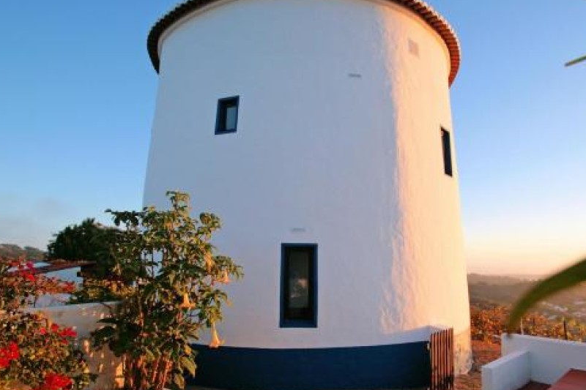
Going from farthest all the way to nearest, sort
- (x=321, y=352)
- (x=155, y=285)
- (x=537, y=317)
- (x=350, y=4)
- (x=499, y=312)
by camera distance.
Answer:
(x=499, y=312) > (x=537, y=317) > (x=350, y=4) > (x=321, y=352) > (x=155, y=285)

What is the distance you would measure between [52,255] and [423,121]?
13.7 meters

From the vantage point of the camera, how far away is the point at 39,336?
4.40 meters

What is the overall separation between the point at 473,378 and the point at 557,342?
2.51m

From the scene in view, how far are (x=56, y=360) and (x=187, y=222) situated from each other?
207cm

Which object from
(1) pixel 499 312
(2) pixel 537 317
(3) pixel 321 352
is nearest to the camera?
(3) pixel 321 352

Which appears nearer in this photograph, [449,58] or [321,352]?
[321,352]

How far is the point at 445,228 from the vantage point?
876 centimetres

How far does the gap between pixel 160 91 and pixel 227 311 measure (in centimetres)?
537

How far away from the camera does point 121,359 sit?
5458 millimetres

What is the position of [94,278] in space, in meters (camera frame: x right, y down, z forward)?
(-2.69, 1.14, 5.85)

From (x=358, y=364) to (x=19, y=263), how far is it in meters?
5.25

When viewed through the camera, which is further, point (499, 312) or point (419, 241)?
point (499, 312)

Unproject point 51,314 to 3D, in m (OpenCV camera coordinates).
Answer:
(-2.69, 1.34, 4.83)

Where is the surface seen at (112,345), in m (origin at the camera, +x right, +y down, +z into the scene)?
(-2.10, 1.76, 5.00)

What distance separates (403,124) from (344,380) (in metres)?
5.00

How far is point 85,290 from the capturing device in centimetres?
579

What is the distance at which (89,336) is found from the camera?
515cm

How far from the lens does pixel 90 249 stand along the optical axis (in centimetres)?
1461

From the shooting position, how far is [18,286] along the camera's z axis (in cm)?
432

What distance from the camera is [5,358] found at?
157 inches

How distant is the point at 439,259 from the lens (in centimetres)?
840

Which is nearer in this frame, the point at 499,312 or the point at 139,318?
the point at 139,318
